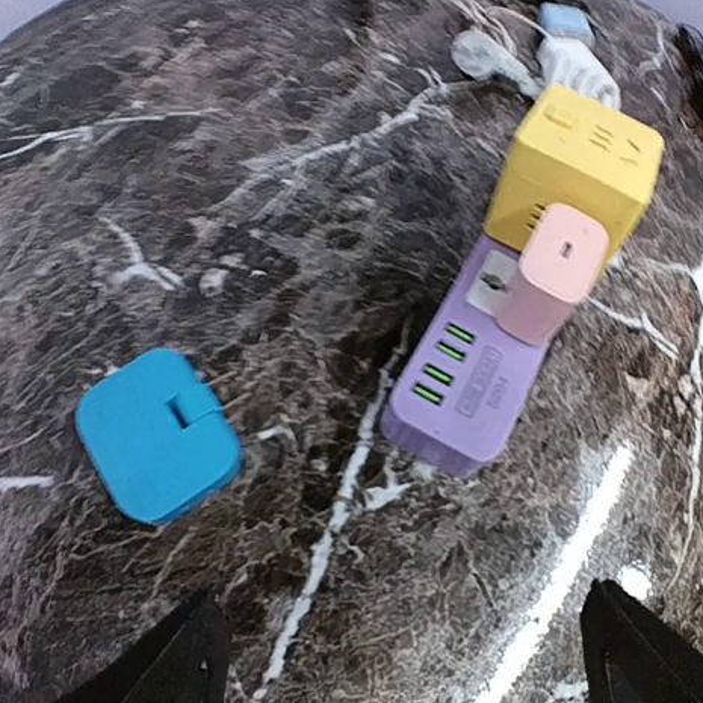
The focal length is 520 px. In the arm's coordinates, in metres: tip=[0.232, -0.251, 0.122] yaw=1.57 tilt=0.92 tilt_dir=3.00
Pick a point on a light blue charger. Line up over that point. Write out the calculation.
Light blue charger: pixel (157, 437)
Going straight down, the gripper lands at: (358, 605)
Gap right in the picture ≈ -0.083 m
Gap up in the picture ≈ 0.061 m
Picture right, in the arm's axes = (cos(yaw), sin(yaw)) = (cos(1.57), sin(1.57)) = (0.001, 1.000)
Picture up, in the arm's axes = (-sin(yaw), cos(yaw)) = (-1.000, 0.001)
Move = gap right × picture right + gap up × picture up = -0.083 × (0.001, 1.000) + 0.061 × (-1.000, 0.001) = (-0.061, -0.083) m
Goal = tip + move = (0.232, -0.251) + (-0.061, -0.083) = (0.171, -0.334) m
Distance to move = √((-0.061)² + (-0.083)²) = 0.103 m
Lined up before moving (within 0.02 m)? 0.103 ≥ 0.02, so no
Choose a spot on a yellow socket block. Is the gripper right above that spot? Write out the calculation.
Yellow socket block: pixel (581, 154)
Going straight down, the gripper lands at: (358, 605)
Gap right in the picture ≈ 0.077 m
Gap up in the picture ≈ 0.157 m
Picture right, in the arm's axes = (cos(yaw), sin(yaw)) = (cos(1.57), sin(1.57)) = (0.001, 1.000)
Picture up, in the arm's axes = (-sin(yaw), cos(yaw)) = (-1.000, 0.001)
Move = gap right × picture right + gap up × picture up = 0.077 × (0.001, 1.000) + 0.157 × (-1.000, 0.001) = (-0.157, 0.077) m
Goal = tip + move = (0.232, -0.251) + (-0.157, 0.077) = (0.075, -0.174) m
Distance to move = √((-0.157)² + 0.077²) = 0.175 m
Lined up (within 0.02 m)? 0.175 ≥ 0.02, so no
